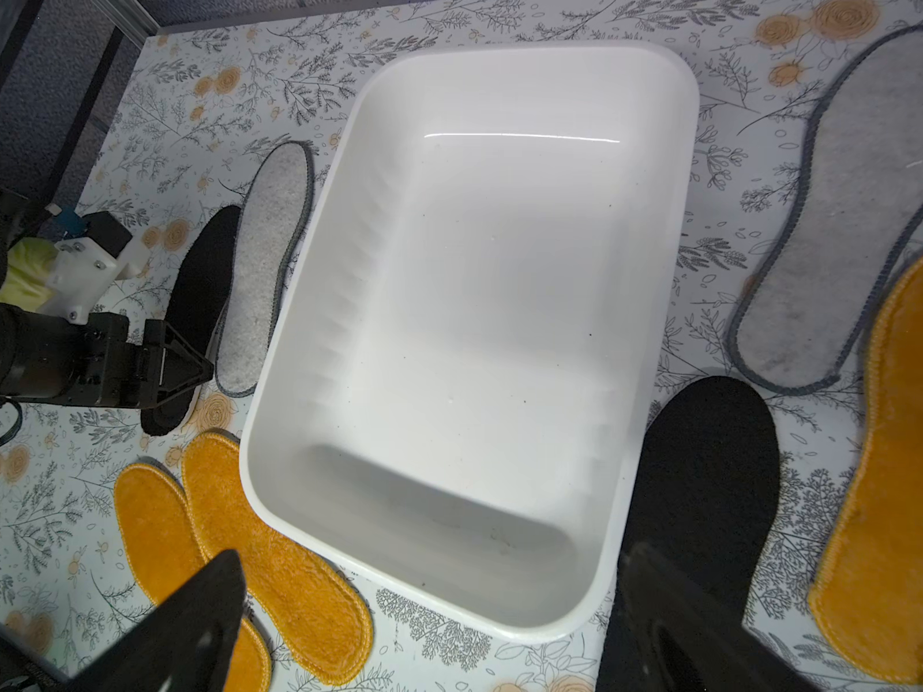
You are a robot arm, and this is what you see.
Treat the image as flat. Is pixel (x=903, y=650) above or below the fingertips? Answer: In the image, pixel (x=903, y=650) is below the fingertips.
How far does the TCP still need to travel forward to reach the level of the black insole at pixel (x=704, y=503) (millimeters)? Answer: It's 115 mm.
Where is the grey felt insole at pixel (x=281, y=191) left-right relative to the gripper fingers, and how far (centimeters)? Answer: 16.4 cm left, roughly.
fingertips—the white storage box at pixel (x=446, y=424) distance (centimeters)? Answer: I estimate 20.8 cm.
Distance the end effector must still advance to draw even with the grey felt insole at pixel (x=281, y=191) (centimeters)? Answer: 38.4 cm ahead.
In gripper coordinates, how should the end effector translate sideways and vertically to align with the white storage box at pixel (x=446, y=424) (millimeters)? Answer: The gripper should go 12 mm right and 96 mm down.
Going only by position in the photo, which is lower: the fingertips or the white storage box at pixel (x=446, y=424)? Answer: The fingertips are lower in the photo.
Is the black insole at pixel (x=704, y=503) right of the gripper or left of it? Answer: Right, I think.
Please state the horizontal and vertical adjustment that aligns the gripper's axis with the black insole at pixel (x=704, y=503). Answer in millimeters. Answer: The in-plane displacement from the gripper axis to the black insole at pixel (x=704, y=503) amounts to 170 mm right and 101 mm down.
